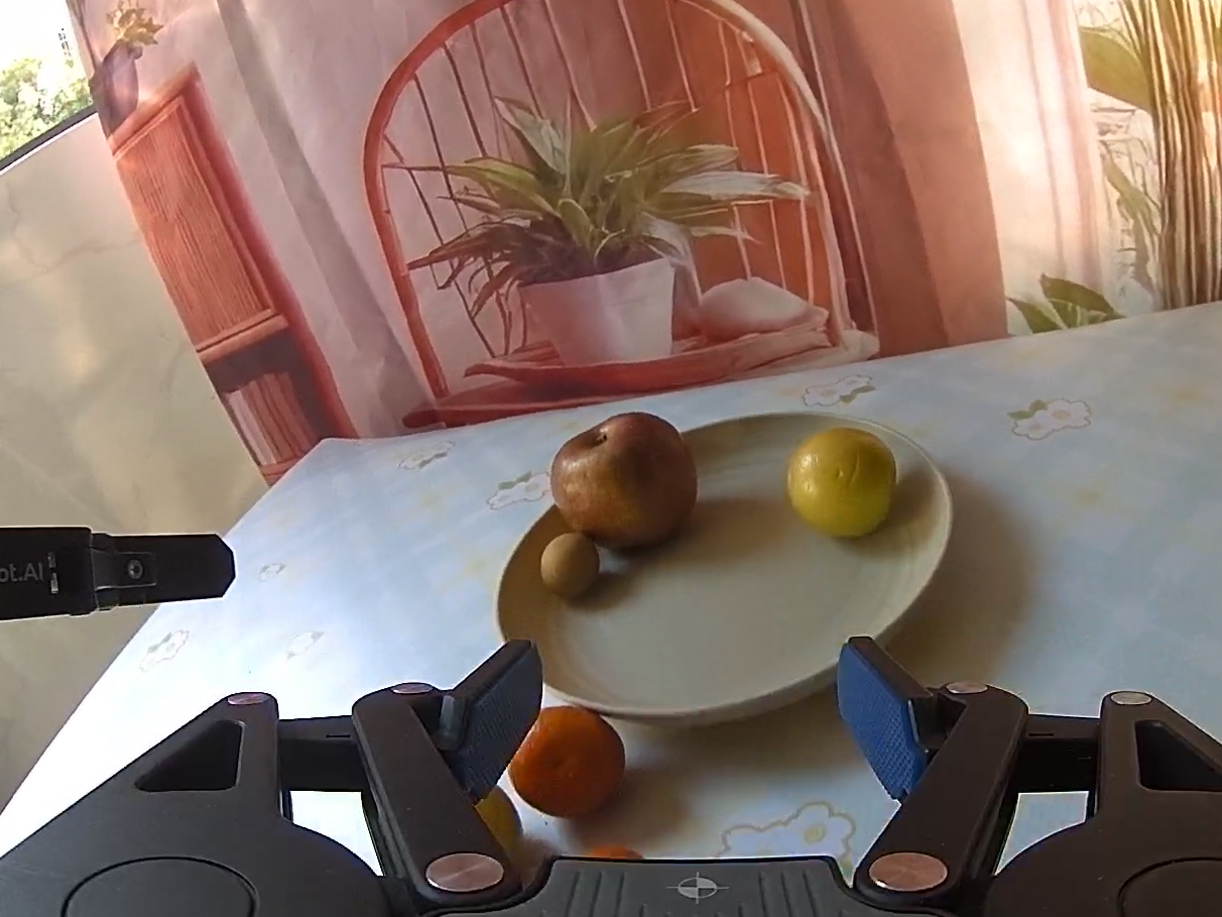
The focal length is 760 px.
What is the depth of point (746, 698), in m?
0.23
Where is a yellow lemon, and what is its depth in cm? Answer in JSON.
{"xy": [843, 473], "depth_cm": 30.0}
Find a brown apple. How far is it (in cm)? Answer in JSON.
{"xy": [624, 477], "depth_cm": 33.0}
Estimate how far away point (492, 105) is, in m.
0.54
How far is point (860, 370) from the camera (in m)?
0.47
